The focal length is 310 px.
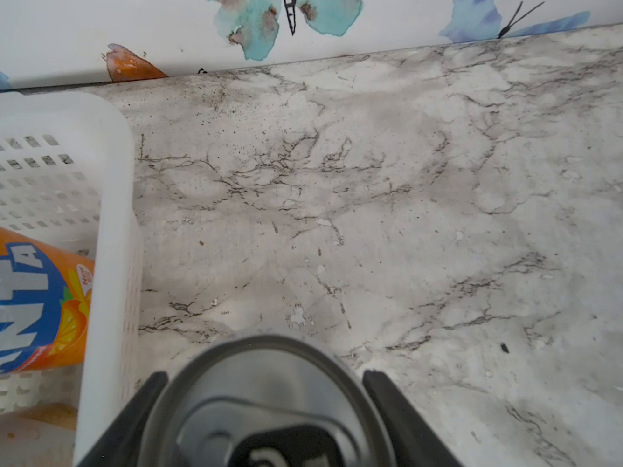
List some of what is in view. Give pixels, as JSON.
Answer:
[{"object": "silver-topped can", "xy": [265, 421]}]

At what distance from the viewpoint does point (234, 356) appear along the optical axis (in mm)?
78

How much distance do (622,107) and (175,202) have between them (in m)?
0.364

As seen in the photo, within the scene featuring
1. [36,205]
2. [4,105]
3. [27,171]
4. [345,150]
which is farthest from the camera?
[345,150]

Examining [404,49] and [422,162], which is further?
[404,49]

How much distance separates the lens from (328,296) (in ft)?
0.744

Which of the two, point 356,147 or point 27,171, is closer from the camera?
point 27,171

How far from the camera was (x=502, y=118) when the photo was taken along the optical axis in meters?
0.280

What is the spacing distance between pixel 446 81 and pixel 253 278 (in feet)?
0.746

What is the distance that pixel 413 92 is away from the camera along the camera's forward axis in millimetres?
282

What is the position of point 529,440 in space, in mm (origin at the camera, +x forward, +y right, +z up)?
(215, 125, -113)

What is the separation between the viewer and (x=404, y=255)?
0.789 feet

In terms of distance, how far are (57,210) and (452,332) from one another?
0.911 feet

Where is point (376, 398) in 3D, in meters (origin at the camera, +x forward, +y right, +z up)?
(0.087, 0.016, -0.039)

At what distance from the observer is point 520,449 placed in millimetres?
213

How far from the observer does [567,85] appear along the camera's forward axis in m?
0.294

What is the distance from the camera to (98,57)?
0.251 metres

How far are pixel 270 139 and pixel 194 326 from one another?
0.151 metres
